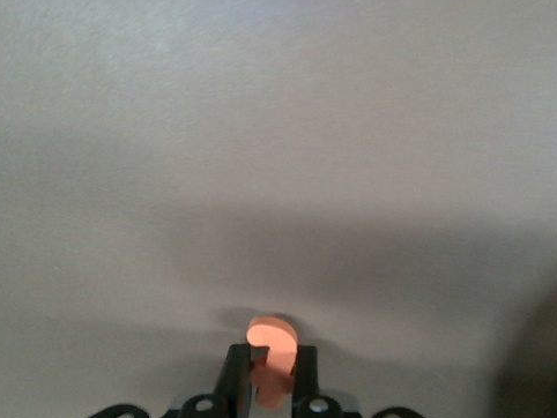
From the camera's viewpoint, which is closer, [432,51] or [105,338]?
[432,51]

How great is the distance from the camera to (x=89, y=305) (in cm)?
17.3

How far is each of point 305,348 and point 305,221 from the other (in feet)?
0.148

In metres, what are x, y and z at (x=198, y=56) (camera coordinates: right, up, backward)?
(-0.028, 0.054, -0.158)

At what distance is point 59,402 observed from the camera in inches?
7.05

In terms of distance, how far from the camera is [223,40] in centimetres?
15.7

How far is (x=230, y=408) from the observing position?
0.411 feet

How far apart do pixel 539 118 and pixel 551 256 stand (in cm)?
5.2

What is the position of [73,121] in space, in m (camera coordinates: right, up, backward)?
(-0.073, 0.031, -0.163)

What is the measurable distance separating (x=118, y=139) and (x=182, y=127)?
23 mm

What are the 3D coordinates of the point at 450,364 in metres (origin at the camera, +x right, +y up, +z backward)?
(0.066, -0.060, -0.168)

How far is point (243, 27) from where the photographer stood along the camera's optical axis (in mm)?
156

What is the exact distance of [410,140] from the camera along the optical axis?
158 mm

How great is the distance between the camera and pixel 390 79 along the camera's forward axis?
0.511 ft

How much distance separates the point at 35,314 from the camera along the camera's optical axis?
0.174m

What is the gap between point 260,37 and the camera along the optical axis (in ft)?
0.513

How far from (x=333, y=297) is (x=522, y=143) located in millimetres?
89

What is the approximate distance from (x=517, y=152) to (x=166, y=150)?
0.415 feet

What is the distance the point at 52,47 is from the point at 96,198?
0.178ft
